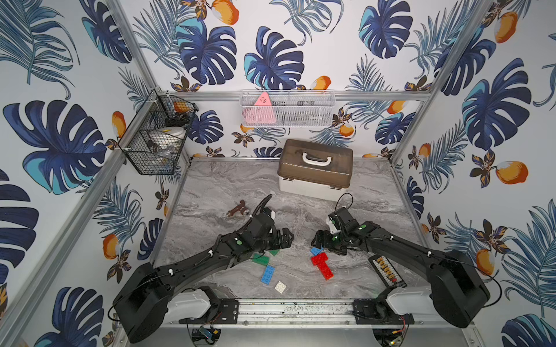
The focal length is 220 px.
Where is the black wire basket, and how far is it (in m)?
(153, 144), 0.836 m
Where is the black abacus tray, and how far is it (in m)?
(381, 264), 0.850 m
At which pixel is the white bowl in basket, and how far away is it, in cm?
(179, 132), 85.1 cm
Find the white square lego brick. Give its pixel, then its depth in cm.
(280, 287), 80.1 cm
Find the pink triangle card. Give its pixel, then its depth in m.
(260, 113), 0.883 m
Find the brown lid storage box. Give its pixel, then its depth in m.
(312, 169), 0.915 m
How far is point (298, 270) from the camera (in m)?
0.857
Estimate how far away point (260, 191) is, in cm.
110.0
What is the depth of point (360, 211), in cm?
102.7
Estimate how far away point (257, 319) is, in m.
0.751
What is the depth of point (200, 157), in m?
1.277
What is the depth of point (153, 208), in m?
0.977
